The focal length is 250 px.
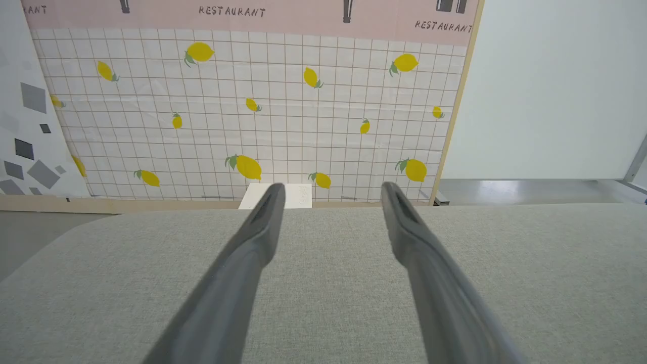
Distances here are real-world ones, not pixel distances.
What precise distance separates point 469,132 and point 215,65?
99.3 centimetres

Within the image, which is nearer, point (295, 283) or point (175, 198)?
point (295, 283)

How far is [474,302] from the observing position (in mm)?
67

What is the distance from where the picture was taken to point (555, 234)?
32.3cm

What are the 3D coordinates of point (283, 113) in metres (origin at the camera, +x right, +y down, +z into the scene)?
(-0.116, -0.186, 0.784)

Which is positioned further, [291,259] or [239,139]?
[239,139]

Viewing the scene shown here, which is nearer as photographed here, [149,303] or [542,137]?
[149,303]

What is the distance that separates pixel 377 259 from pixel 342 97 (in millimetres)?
596

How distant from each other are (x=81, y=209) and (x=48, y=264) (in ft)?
2.817

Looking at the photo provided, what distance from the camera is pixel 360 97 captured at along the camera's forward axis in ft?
2.544

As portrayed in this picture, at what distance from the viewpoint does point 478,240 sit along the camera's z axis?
311mm

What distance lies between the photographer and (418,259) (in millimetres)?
86

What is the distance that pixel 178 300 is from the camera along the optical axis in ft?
0.735

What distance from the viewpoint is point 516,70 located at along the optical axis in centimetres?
94.3

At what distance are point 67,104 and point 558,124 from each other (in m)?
1.837

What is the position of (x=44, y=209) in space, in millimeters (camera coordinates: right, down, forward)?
(-1045, 138, 898)

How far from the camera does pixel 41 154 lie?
31.31 inches
